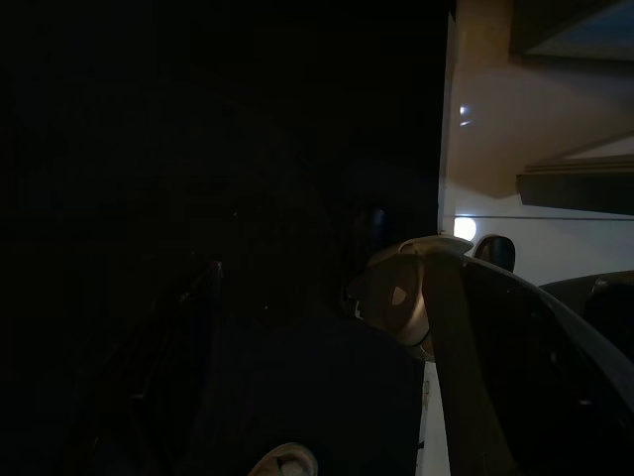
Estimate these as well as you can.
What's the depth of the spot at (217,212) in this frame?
Approximately 62.9 cm.
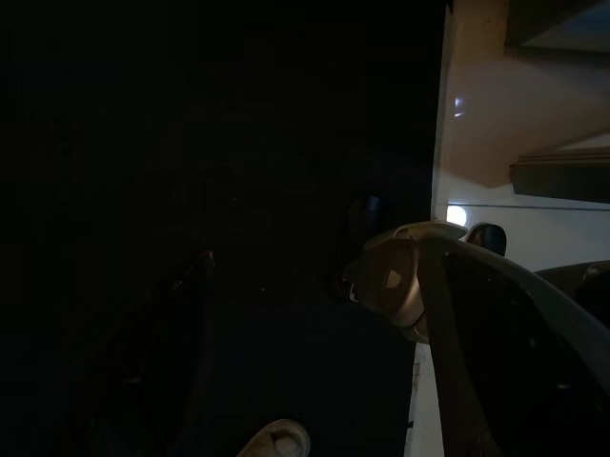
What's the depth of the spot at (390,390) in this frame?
Approximately 69.4 cm.
